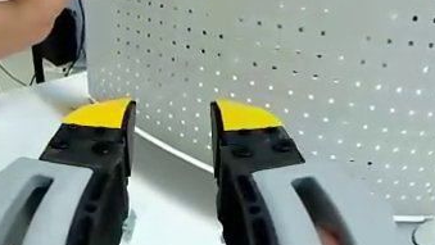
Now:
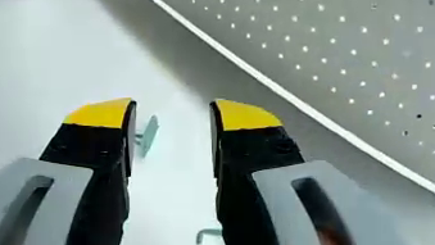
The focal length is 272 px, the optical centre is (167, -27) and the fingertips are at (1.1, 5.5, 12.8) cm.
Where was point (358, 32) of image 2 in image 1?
[306, 100]
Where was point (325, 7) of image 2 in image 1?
[273, 86]
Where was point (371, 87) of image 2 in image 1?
[328, 139]
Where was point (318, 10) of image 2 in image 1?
[268, 90]
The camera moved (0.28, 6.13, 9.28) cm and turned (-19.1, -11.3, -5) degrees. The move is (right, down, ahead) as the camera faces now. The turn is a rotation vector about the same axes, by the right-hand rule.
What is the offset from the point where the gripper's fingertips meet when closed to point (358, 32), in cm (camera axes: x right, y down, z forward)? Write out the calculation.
Match in image 1: (306, 100)
Lens distortion: too large to triangulate
Estimated depth ≈ 20.6 cm
Right of the camera ≈ 18.0 cm
Down from the camera ≈ 5.6 cm
Offset = (right, down, depth) - fingertips = (18.0, 5.6, 20.6) - (1.1, 5.5, 12.8) = (16.9, 0.1, 7.8) cm
Between the fingers? no
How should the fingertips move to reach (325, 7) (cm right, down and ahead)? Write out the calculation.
Match in image 1: (273, 86)
Lens distortion: too large to triangulate
Estimated depth ≈ 23.4 cm
Right of the camera ≈ 15.5 cm
Down from the camera ≈ 3.3 cm
Offset = (right, down, depth) - fingertips = (15.5, 3.3, 23.4) - (1.1, 5.5, 12.8) = (14.4, -2.2, 10.6) cm
Between the fingers? no
